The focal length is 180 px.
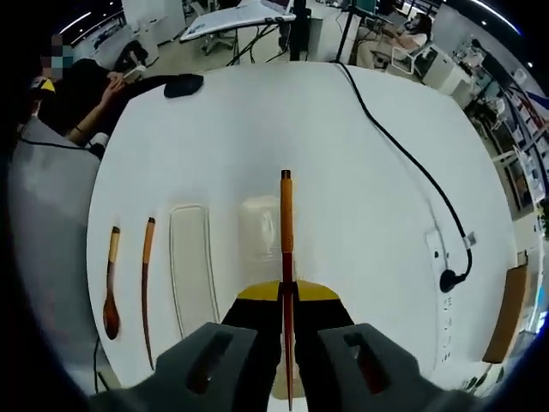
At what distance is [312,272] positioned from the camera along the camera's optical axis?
187 mm

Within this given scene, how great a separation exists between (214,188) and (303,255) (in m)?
0.14

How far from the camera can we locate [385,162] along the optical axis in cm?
24.7

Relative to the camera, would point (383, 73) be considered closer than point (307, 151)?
No

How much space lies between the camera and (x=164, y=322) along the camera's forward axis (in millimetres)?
150

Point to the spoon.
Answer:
(111, 291)

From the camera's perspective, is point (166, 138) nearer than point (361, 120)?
Yes

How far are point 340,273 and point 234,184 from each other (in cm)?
16.5

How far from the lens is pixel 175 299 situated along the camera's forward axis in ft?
0.54

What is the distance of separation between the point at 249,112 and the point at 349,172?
7.30 inches

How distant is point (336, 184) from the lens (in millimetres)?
228

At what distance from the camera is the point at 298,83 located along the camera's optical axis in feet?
1.01

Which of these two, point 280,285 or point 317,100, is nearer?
point 280,285

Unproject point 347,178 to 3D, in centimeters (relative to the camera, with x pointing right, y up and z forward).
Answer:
(8.6, 3.0, 23.2)

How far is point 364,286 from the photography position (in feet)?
0.59

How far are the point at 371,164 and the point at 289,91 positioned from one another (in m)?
0.20

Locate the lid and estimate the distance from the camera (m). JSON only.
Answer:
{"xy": [190, 266], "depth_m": 0.181}

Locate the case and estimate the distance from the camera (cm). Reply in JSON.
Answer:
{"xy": [257, 227], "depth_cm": 19.9}

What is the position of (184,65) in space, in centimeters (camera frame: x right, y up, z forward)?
(-138.1, 188.3, 170.3)

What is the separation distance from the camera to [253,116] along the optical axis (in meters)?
0.27
